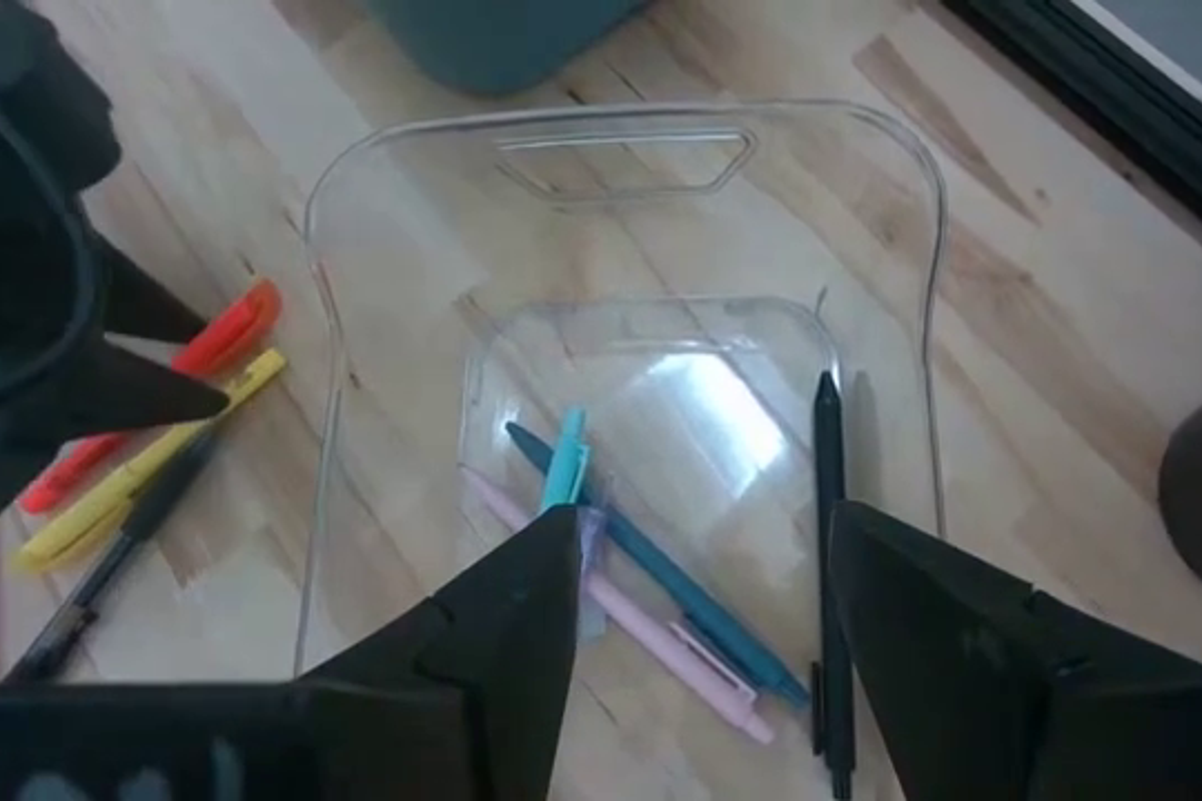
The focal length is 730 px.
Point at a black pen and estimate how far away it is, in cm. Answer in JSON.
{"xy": [43, 659], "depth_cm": 28.1}
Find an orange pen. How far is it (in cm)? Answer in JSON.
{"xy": [230, 334], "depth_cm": 30.7}
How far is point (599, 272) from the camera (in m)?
0.30
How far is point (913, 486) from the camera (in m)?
0.27
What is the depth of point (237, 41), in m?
0.35
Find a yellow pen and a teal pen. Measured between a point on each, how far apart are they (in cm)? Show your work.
Yellow pen: at (87, 521), depth ≈ 28.8 cm
Teal pen: at (731, 637), depth ≈ 25.2 cm
Gap in the image plane ≈ 25.7 cm
Depth gap = 28.8 − 25.2 = 3.6 cm
Distance = √(gap in the image plane² + depth gap²) = √(25.7² + 3.6²) = 26.0 cm
